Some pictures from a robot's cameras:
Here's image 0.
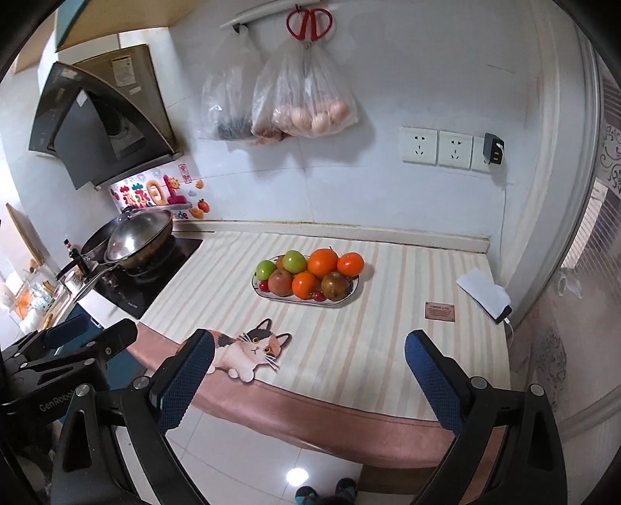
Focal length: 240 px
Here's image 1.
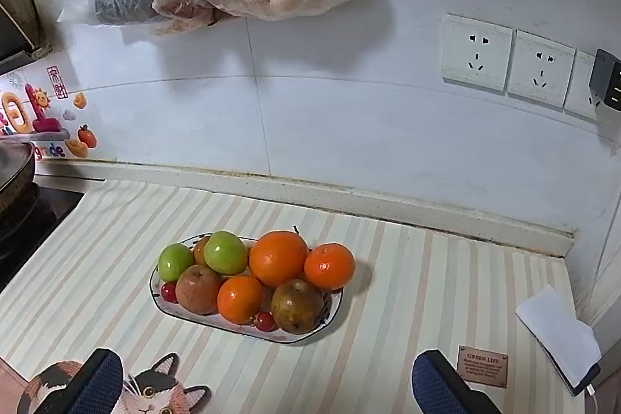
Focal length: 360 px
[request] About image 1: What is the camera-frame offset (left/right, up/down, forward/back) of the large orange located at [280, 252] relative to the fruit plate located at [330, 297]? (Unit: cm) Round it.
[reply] left by 7, up by 6, back by 1
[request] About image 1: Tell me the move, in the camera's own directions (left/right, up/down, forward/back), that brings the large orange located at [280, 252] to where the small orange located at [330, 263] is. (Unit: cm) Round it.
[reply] right by 6, down by 1, back by 2
